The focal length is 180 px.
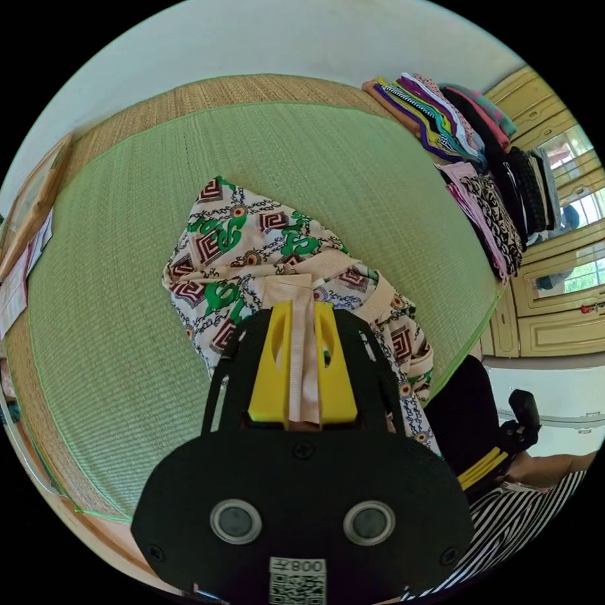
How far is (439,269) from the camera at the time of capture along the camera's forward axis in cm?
32.2

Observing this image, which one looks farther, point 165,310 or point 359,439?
point 165,310

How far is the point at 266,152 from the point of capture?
0.262 meters

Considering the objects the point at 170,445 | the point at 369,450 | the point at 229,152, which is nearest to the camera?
the point at 369,450

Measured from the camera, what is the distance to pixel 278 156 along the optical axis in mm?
268

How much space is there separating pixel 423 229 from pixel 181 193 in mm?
455

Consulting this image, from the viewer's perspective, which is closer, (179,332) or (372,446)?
(372,446)

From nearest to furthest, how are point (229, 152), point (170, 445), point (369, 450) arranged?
point (369, 450)
point (170, 445)
point (229, 152)

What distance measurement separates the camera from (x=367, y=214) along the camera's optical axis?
29.2cm

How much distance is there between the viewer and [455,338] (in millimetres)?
304

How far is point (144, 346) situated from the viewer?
179mm

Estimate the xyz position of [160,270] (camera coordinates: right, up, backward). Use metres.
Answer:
(-0.185, 0.043, -0.198)

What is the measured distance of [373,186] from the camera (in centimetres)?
31.6

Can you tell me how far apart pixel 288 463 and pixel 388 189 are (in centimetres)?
44.8

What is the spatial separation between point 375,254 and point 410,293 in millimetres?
91

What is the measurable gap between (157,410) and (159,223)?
0.251m

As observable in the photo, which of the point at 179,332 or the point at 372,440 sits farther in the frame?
the point at 179,332

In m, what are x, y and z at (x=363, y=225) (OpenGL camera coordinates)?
(0.100, 0.128, -0.284)

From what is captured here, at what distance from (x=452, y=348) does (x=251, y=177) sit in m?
0.485

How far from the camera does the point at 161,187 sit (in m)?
0.206

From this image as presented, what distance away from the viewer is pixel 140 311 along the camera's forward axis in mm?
183

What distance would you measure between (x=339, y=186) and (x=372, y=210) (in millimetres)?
73

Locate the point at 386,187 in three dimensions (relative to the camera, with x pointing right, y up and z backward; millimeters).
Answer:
(179, 248, -329)
